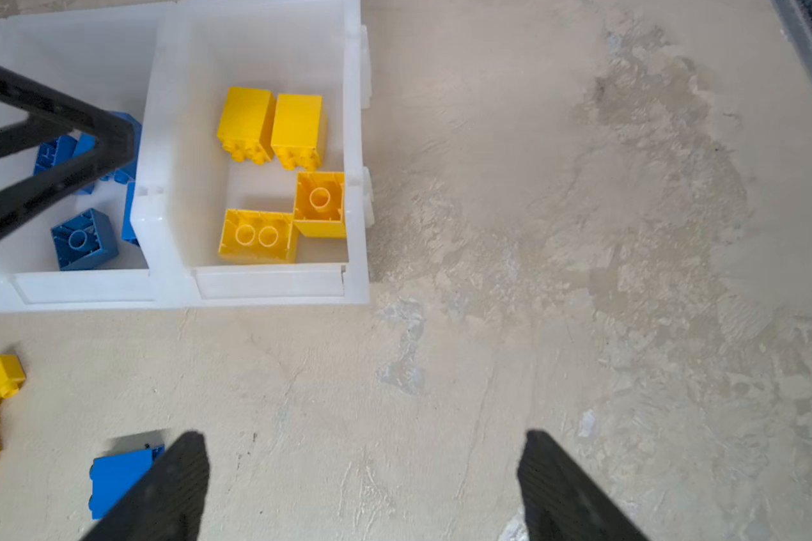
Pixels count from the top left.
- If this image is rotated 90 degrees counterclockwise, would the blue lego at (87, 247) end up above or below the gripper?
= below
- In the camera image, which way should you not move to go from the blue lego at (87, 247) toward the small yellow lego at (300, 124), left or right?
= left
